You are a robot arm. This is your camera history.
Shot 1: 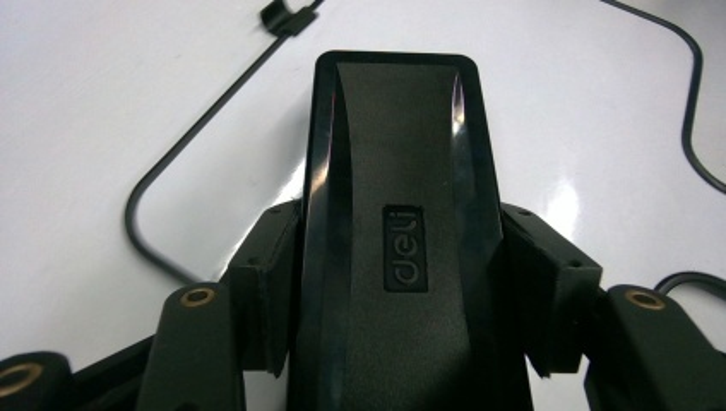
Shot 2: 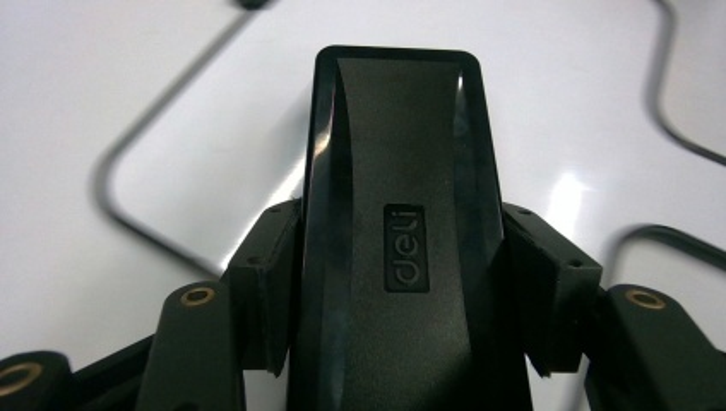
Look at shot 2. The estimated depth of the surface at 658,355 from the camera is 5.0 cm.
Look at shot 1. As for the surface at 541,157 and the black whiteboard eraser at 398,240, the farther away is the surface at 541,157.
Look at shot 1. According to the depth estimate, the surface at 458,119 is 9.4 cm from the camera.
